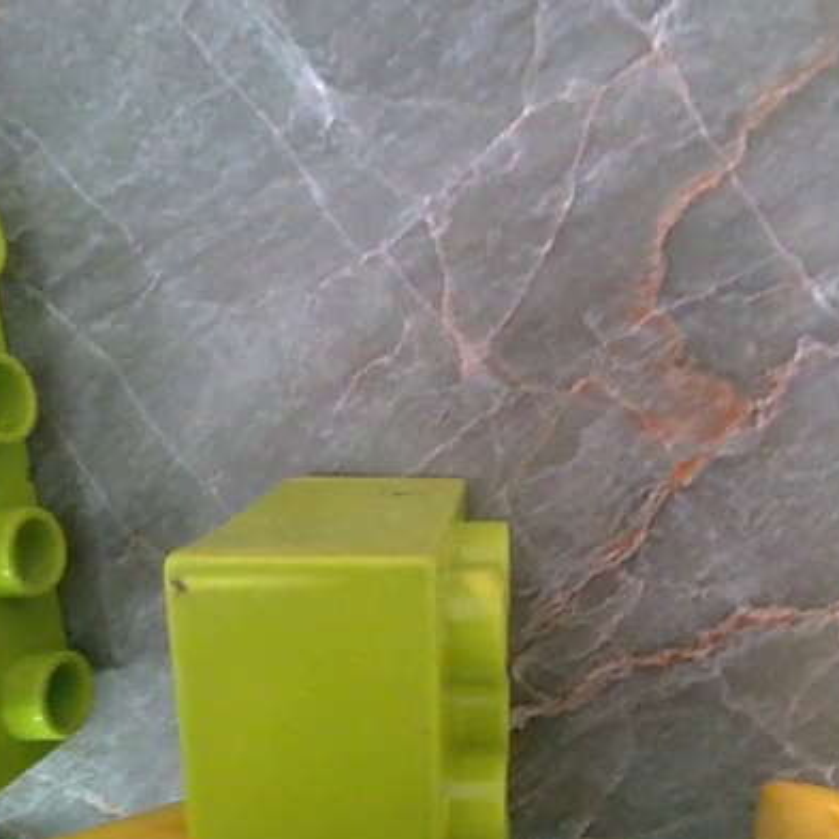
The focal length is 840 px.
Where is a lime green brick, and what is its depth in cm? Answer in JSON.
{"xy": [338, 620], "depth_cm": 6.0}
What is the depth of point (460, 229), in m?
0.082
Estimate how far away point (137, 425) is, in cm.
9.0
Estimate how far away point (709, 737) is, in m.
0.090
